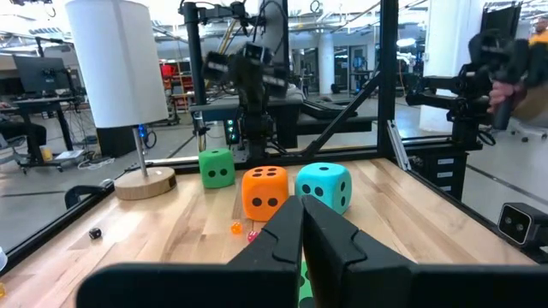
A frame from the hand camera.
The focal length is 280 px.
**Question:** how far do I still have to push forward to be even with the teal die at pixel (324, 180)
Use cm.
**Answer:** around 32.9 centimetres

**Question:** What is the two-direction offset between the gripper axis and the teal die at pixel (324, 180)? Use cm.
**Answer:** right 6.9 centimetres; down 14.3 centimetres

